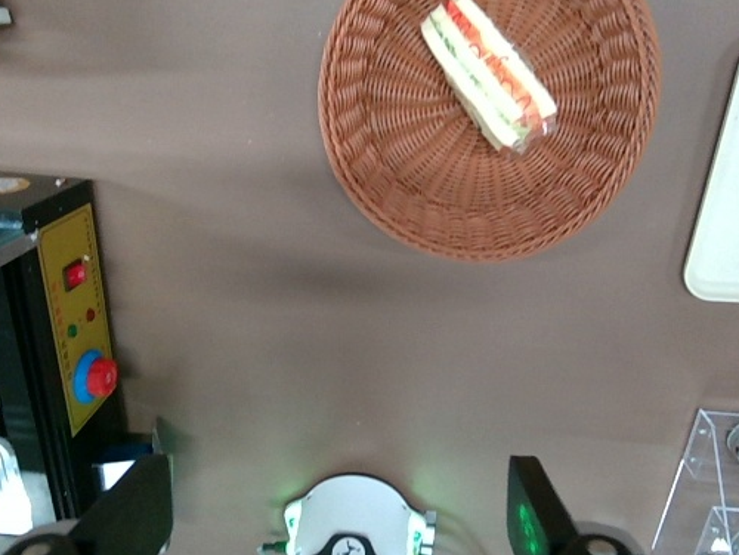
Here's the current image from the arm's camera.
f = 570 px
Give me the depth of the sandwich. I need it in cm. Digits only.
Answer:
44.7
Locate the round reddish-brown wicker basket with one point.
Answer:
x=398, y=139
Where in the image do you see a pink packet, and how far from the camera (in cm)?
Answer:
Not in this picture.
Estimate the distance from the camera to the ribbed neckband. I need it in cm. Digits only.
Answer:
Not in view.
